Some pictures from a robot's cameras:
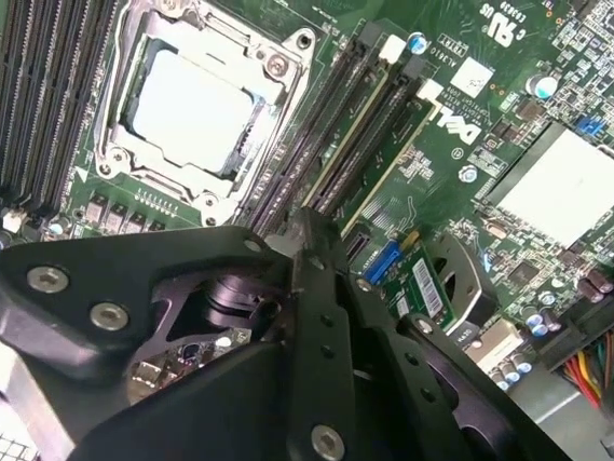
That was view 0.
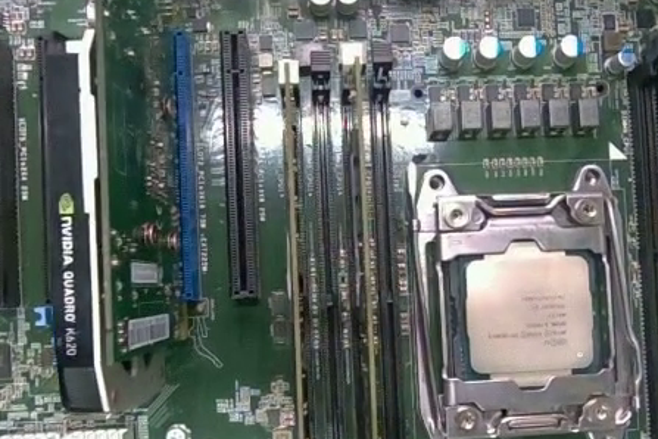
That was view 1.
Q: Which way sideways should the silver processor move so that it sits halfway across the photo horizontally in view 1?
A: left
